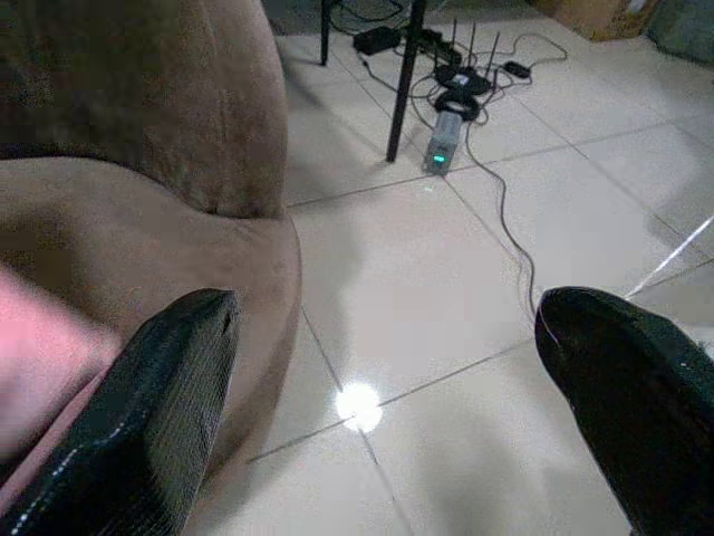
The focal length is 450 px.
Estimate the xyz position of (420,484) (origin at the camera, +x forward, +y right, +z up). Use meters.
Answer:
(0.761, 0.107, -0.367)

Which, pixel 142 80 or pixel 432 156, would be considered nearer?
pixel 142 80

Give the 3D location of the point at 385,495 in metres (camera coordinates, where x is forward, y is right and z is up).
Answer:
(0.746, 0.048, -0.378)

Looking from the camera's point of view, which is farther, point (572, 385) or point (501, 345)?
point (501, 345)

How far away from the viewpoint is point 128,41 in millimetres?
510

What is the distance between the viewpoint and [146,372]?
65 mm

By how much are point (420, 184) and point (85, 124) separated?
83.6 cm

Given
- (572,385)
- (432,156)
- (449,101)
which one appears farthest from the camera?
(449,101)

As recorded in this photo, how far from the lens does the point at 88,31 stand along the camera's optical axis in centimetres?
52.4

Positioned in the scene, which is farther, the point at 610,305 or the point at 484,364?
the point at 484,364

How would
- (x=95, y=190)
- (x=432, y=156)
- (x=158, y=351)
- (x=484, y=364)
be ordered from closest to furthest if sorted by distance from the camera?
(x=158, y=351)
(x=95, y=190)
(x=484, y=364)
(x=432, y=156)

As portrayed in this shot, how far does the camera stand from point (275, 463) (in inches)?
29.90

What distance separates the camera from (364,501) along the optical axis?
73.6 cm

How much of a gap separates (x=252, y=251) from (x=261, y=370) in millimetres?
151

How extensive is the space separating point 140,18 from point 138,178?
210mm

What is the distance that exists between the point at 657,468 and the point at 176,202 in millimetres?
618

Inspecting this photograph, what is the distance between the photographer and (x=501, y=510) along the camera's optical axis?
29.43 inches

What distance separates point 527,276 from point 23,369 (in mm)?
1019

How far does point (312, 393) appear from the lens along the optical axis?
2.761 ft

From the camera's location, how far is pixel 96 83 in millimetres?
554

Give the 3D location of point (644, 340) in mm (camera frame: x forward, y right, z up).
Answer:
(71, 45, -12)

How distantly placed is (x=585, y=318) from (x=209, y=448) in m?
0.074

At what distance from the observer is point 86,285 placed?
18.94 inches
